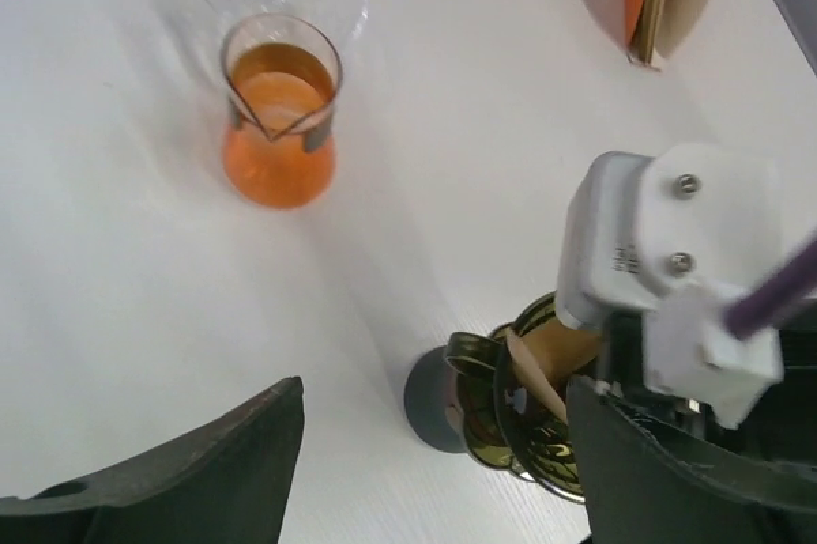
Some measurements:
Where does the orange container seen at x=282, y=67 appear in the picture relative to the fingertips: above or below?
The orange container seen at x=282, y=67 appears above the fingertips in the picture.
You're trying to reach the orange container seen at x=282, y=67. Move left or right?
That's left.
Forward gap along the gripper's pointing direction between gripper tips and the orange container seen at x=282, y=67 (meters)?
Approximately 0.280 m.
